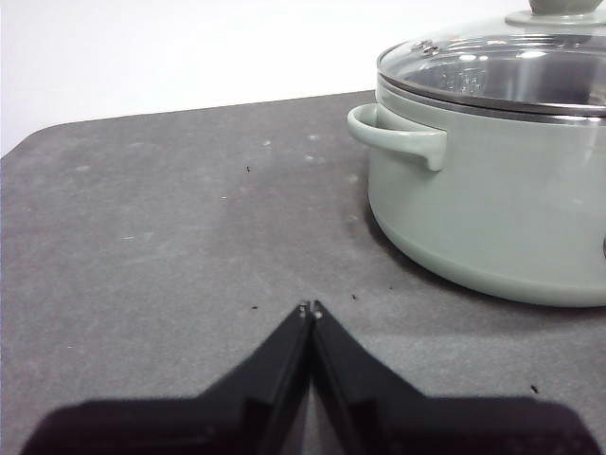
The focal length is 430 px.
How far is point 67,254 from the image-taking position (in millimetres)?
386

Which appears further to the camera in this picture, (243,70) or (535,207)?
(243,70)

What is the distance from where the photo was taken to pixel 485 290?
289 mm

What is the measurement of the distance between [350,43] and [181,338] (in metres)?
0.63

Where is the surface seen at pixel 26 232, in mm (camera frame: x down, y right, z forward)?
(5, -279, 425)

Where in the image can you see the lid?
(501, 71)

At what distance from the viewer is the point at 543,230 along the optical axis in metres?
0.24

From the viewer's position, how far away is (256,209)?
1.425ft

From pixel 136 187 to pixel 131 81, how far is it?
326mm

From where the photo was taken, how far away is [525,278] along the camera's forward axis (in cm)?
26.2

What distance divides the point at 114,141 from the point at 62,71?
184 mm

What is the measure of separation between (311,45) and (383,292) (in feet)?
1.87

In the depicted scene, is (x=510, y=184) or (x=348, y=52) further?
(x=348, y=52)

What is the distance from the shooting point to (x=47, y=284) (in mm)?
348

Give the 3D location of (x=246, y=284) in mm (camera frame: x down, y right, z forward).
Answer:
(44, -49, 333)

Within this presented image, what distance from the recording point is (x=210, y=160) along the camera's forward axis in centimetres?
55.6

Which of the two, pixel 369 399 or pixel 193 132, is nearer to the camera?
pixel 369 399

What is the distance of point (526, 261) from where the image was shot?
25.5 centimetres
